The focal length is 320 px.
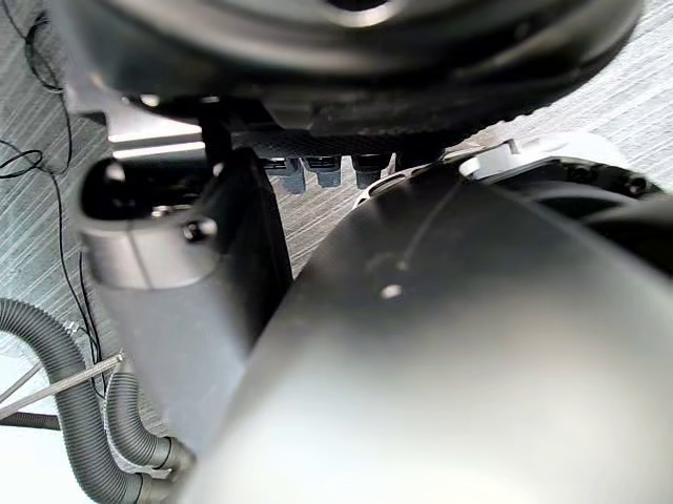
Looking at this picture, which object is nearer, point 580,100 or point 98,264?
point 98,264

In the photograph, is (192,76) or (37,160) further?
(37,160)

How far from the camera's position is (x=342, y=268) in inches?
2.78

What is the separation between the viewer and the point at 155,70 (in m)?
0.04

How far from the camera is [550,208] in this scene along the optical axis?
0.306 ft

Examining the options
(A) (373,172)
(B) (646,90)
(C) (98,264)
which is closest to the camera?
(C) (98,264)

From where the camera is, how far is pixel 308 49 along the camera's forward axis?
4.3 cm

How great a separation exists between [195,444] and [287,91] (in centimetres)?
6.0

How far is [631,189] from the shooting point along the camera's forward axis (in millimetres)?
125

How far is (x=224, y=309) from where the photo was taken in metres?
0.05

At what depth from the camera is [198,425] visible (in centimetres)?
5.5

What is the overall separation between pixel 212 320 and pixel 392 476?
0.110 feet

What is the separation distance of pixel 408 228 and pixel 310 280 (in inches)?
0.98

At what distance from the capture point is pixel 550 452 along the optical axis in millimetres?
63

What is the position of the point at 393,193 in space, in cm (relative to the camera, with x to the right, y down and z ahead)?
(1.5, -1.8, 9.2)

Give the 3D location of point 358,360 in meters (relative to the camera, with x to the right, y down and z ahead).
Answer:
(0.003, 0.017, 0.052)

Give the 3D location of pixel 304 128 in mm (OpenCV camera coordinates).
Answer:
(-7, -24, 60)

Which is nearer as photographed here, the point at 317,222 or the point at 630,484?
the point at 630,484

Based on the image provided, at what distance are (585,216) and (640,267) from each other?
0.03 meters

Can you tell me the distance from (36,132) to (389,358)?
1.12 meters

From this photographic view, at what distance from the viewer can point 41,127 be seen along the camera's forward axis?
788 mm

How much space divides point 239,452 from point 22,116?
1.14 metres

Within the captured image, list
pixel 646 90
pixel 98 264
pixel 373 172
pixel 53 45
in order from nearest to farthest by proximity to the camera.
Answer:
pixel 98 264, pixel 373 172, pixel 646 90, pixel 53 45
